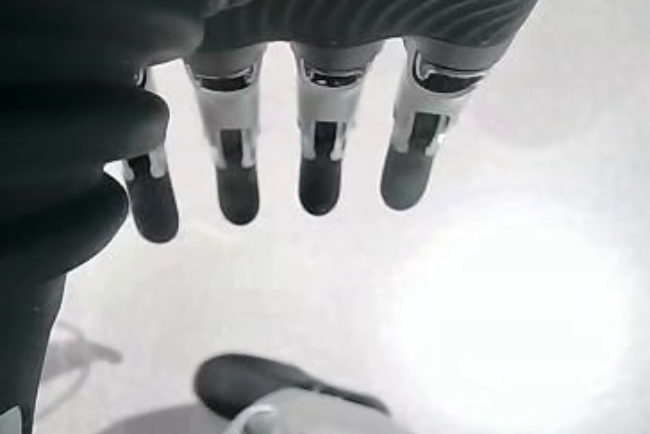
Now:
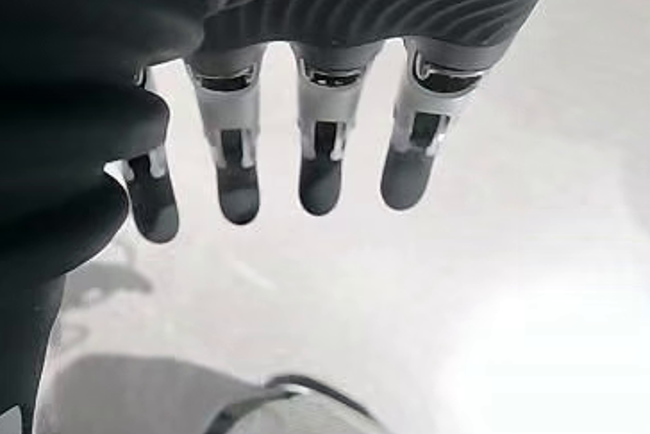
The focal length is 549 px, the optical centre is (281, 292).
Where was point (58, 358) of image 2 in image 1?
out of view
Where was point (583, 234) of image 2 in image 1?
[449, 151]
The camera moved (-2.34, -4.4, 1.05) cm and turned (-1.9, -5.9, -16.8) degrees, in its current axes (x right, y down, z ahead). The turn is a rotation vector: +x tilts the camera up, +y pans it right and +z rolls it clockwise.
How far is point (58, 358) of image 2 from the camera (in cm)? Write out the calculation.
Same point in image 1: out of view, so can't triangulate
Estimated depth ≈ 62.1 cm
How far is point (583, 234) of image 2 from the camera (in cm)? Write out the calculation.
Same point in image 1: (449, 151)
Lens distortion: small
Without the rotation = (449, 151) rotated by (1.9, 5.9, 16.8) degrees = (553, 191)
Shift in y = 191 - 234 = -43 px
Pixels from centre = 191 - 292 = -101 px
Depth = (focal length * move down - pixels from centre * move ahead) / shift = (549 * (-4.4) - (-101) * 1.05) / (-43) = (-2415.6 - (-106.05)) / (-43) = -2309.55 / (-43) = 53.7 cm
